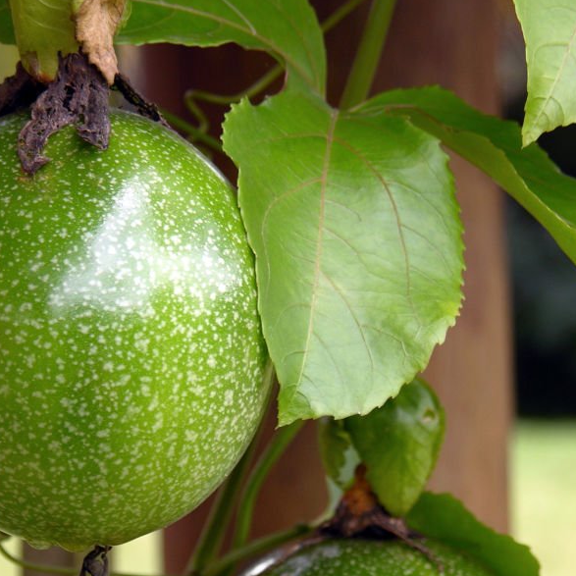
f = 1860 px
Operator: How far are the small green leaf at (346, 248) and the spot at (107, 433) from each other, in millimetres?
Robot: 50 millimetres
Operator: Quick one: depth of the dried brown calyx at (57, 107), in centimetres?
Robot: 30.0 centimetres
